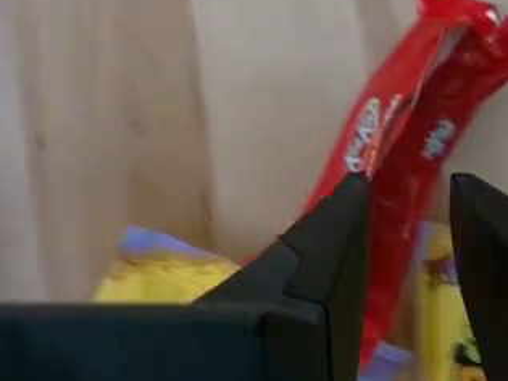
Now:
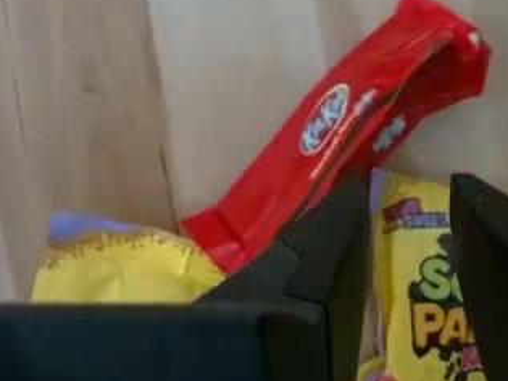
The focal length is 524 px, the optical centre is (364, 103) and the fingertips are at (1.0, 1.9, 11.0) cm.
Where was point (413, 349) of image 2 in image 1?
out of view
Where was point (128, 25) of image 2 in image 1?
[175, 57]
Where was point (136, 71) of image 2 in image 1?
[181, 102]
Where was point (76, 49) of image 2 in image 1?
[123, 84]
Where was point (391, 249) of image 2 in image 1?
[435, 306]
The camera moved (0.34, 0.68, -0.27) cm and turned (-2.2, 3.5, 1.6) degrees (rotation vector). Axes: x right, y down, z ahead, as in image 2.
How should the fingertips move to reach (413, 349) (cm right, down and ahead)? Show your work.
Same point in image 1: out of view, so can't triangulate
Depth ≈ 13.2 cm
Right of the camera = (x − centre x) × depth ÷ focal length = (413 − 364) × 13.2 ÷ 524 = 1.2 cm
Down from the camera = (y − centre y) × depth ÷ focal length = (349 − 103) × 13.2 ÷ 524 = 6.2 cm
From the fingertips = (right, down, depth) − fingertips = (1.2, 6.2, 13.2) − (1.0, 1.9, 11.0) = (0.2, 4.3, 2.2) cm
Between the fingers? no
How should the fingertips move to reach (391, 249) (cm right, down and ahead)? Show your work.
Same point in image 1: (435, 306)
Lens distortion: small
Corrected for the turn = (435, 306) rotated by (2.2, -3.5, -1.6) degrees = (407, 280)
Disparity in y = 280 − 249 = 31 px
Pixels from centre = 280 − 103 = 177 px
Depth = (focal length × move down − pixels from centre × move ahead) ÷ disparity = (524 × 0.68 − 177 × (-0.27)) ÷ 31 = (356.32 − (-47.79)) ÷ 31 = 404.11 ÷ 31 = 13.0 cm
Right of the camera = (x − centre x) × depth ÷ focal length = (391 − 364) × 13.0 ÷ 524 = 0.7 cm
Down from the camera = (y − centre y) × depth ÷ focal length = (249 − 103) × 13.0 ÷ 524 = 3.6 cm
From the fingertips = (right, down, depth) − fingertips = (0.7, 3.6, 13.0) − (1.0, 1.9, 11.0) = (-0.3, 1.7, 2.0) cm
Between the fingers? no
